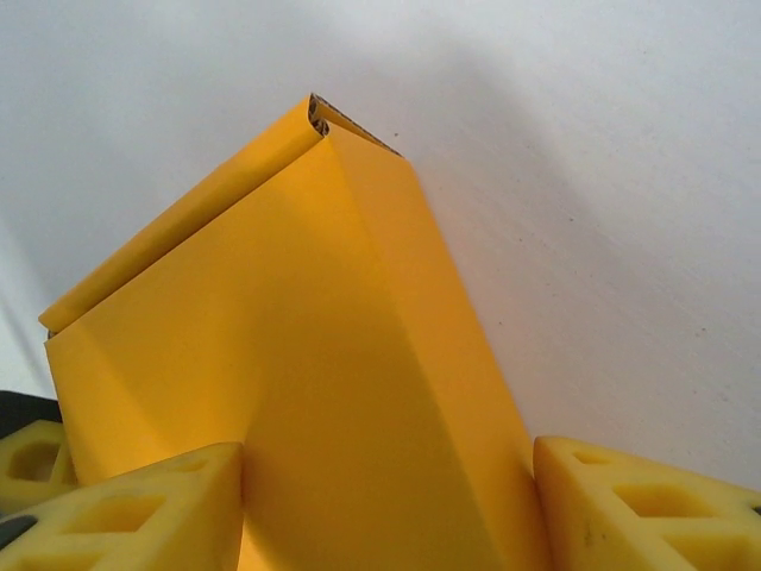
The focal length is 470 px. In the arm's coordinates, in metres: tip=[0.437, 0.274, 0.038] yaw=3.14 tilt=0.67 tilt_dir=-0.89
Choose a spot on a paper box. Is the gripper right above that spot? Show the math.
Paper box: pixel (297, 333)
Going straight down, the gripper lands at: (388, 461)
Offset right in the picture: about -0.010 m
Offset up in the picture: about 0.026 m
Picture right, in the arm's axes = (cos(yaw), sin(yaw)) = (cos(3.14), sin(3.14)) = (-1.000, 0.002)
Picture up, in the arm's axes = (-sin(yaw), cos(yaw)) = (-0.002, -1.000)
Move = offset right * picture right + offset up * picture up = -0.010 * (-1.000, 0.002) + 0.026 * (-0.002, -1.000) = (0.010, -0.026) m
Target = tip + move = (0.437, 0.274) + (0.010, -0.026) = (0.447, 0.248) m
Distance to move = sqrt(0.010^2 + (-0.026)^2) = 0.028 m
Lined up (within 0.02 m)? 0.028 >= 0.02, so no
